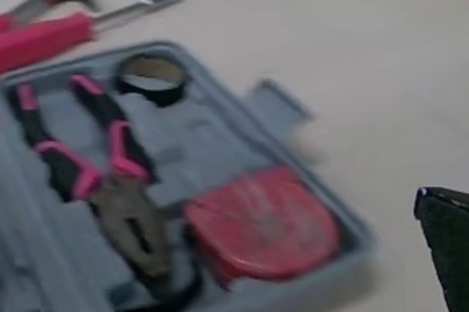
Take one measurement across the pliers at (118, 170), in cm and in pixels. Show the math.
Physical size ≈ 4.5 cm
Endpoints: (67, 200), (147, 155)
Size in the image = √((147 - 67)² + (200 - 155)²) = 92 px
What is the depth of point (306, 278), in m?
0.253
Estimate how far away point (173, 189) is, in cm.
29.5
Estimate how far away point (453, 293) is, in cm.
9.3
